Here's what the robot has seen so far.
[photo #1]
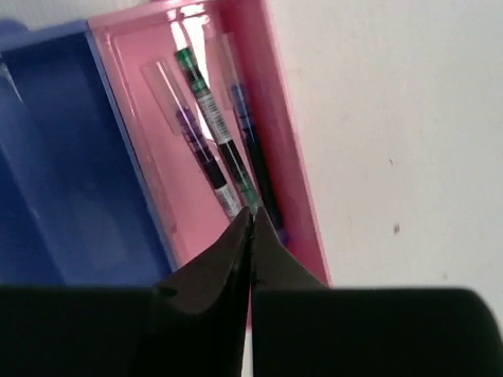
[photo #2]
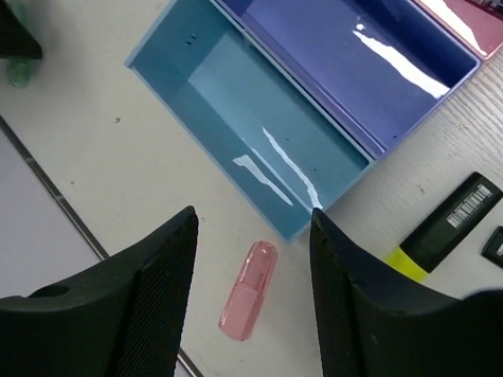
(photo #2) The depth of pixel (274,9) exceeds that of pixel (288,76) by 6.8 cm.
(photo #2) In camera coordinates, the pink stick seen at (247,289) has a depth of 34.0 cm.
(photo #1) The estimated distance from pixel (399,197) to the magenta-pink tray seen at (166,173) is 17.4 cm.
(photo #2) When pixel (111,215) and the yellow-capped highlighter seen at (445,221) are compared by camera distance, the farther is pixel (111,215).
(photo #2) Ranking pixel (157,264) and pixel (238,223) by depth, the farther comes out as pixel (238,223).
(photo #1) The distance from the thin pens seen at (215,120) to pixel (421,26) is 15.8 cm.
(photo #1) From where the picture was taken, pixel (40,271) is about 23.4 cm away.
